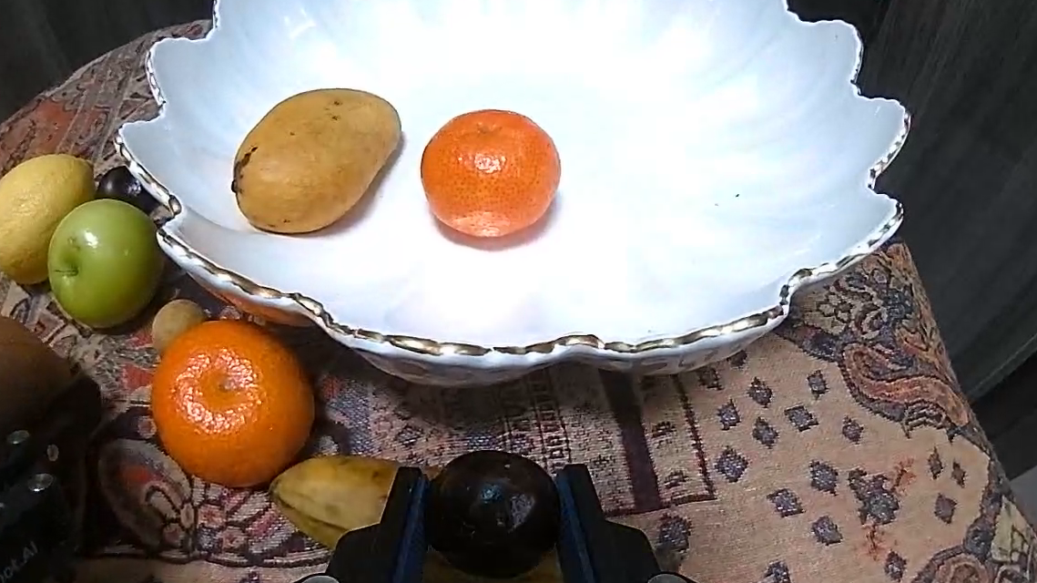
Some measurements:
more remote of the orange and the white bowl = the white bowl
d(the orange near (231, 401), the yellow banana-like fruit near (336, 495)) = 37mm
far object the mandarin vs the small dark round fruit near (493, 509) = the mandarin
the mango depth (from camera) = 171mm
